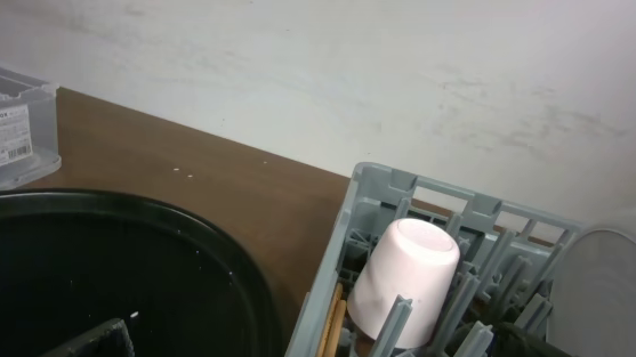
- the pink cup at (408, 269) lateral side: right
- the pink cup at (408, 269) observed depth: 27cm
